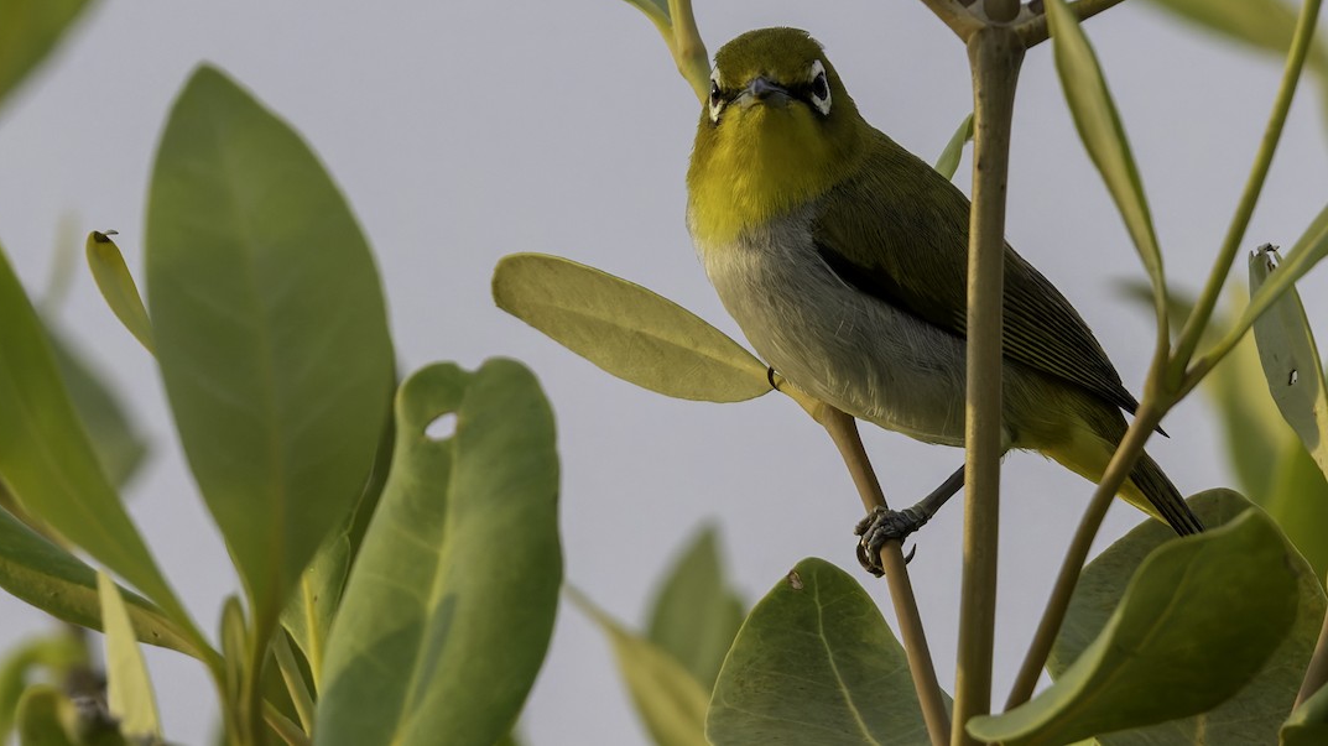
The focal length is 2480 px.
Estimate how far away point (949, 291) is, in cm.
36.5
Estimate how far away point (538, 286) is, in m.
0.256
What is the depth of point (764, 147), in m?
0.365
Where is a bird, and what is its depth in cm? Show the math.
Pixel: (883, 281)
Edge pixels: (704, 103), (1199, 531)
Span in the image = sqrt((1199 - 704)**2 + (531 - 103)**2) = 654 px
True span ~ 9.6 cm
Depth = focal length * true span / span in the image = 2480 * 9.6 / 654 = 36.4 cm
